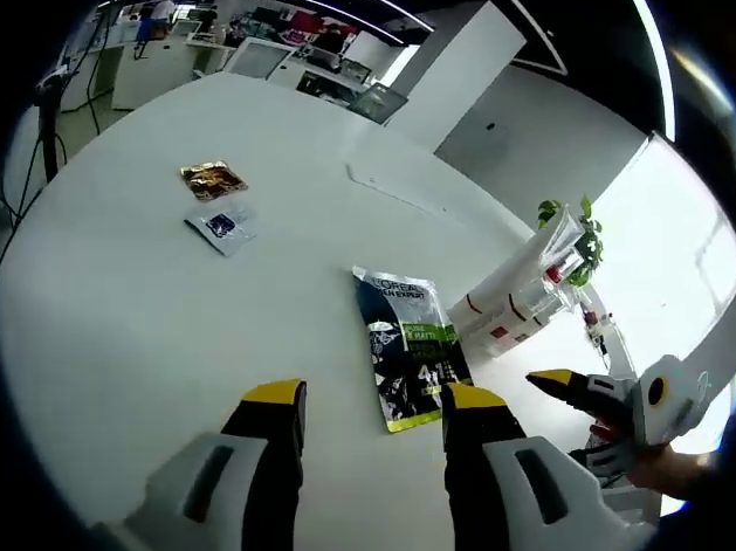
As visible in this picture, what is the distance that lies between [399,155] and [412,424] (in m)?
0.668

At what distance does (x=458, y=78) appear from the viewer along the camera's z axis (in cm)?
196.8

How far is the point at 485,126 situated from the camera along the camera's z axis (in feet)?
8.666

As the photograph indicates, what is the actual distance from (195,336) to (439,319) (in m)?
0.235

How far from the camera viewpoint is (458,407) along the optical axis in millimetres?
80

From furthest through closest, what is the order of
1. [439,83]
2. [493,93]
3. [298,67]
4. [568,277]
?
[493,93] > [439,83] > [298,67] > [568,277]

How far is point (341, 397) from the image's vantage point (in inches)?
6.30

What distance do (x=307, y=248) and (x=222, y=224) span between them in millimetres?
86

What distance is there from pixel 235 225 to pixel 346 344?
0.148 meters

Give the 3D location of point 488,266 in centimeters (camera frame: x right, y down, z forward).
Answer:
(24.5, -1.9, 46.2)

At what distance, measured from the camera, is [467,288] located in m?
0.351

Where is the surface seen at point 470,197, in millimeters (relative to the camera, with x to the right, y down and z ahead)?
(370, -283, 808)

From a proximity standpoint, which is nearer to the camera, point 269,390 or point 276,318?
point 269,390

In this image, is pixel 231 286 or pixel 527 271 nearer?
pixel 231 286

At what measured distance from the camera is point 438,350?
23.2cm

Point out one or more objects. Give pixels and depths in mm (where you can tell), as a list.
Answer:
- gold sachet [212,177]: 223 mm
- green plant [589,259]
- white round table [171,310]: 130 mm
- small blue-and-white sachet [224,225]: 196 mm

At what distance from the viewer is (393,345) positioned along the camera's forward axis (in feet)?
0.689

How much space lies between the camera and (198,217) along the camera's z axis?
184mm
